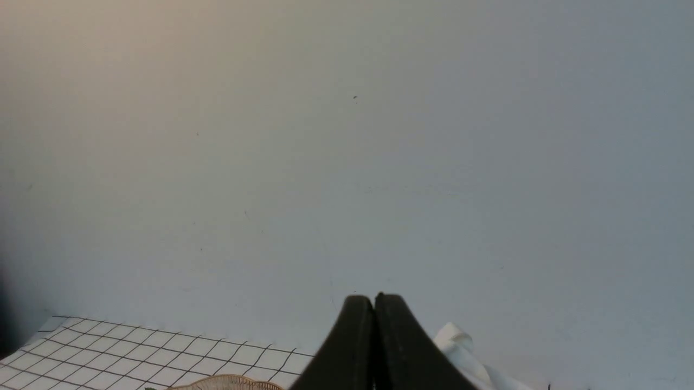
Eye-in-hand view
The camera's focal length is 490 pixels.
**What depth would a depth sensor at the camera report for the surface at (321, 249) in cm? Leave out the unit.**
62.9

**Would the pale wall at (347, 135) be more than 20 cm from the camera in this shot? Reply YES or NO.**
YES

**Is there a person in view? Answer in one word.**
No

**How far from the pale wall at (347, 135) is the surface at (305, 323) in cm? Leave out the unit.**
28.0

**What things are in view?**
A pale wall, a white gridded surface, a brown rounded object, a crumpled white cloth-like item and dark gripper fingers are in view.

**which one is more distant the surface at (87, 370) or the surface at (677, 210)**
surface at (87, 370)

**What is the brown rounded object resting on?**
The brown rounded object is on the white surface with a dark grid.

